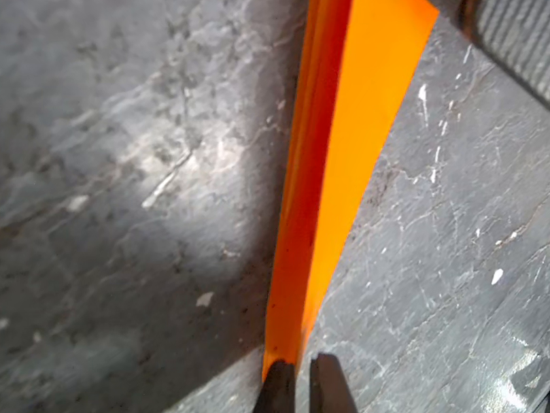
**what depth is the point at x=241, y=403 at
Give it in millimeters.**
115 millimeters

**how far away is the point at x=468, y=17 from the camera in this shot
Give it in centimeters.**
6.7 centimeters

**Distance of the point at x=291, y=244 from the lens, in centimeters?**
9.7 centimeters

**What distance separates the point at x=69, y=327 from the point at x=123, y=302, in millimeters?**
8 millimeters

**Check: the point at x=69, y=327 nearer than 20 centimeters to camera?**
yes

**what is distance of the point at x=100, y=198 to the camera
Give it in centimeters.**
7.2 centimeters

